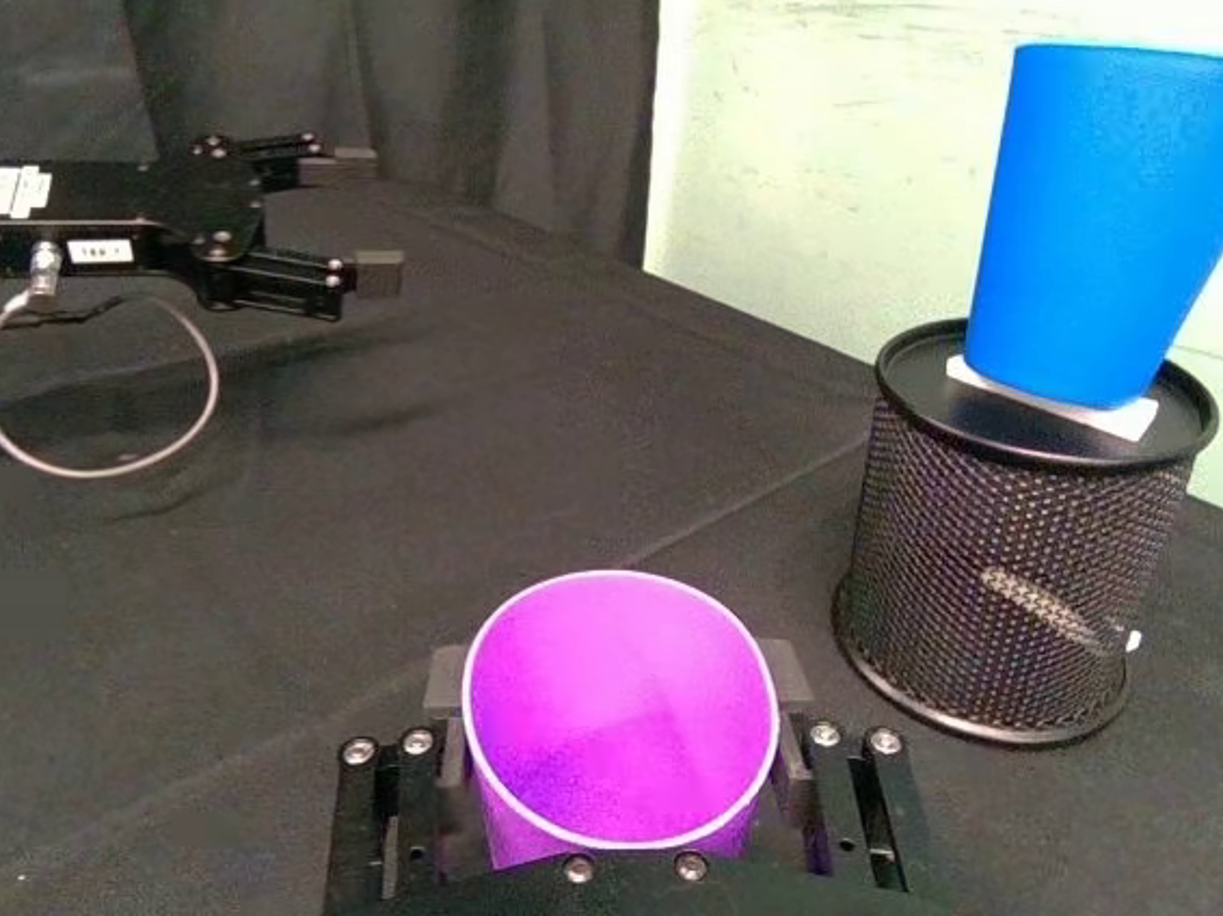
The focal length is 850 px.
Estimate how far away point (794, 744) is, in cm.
14.2
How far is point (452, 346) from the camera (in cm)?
49.4
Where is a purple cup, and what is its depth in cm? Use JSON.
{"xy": [614, 733], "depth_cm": 17.1}
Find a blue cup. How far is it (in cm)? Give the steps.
Location: (1103, 227)
Edge pixels: (1070, 416), (1146, 45)
Span in pixels = √((1146 - 1070)² + (416 - 45)²) = 379 px
Real span ≈ 8.8 cm
Distance = focal length · real span / span in pixels = 850 · 8.8 / 379 = 19.7 cm
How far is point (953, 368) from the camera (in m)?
0.242
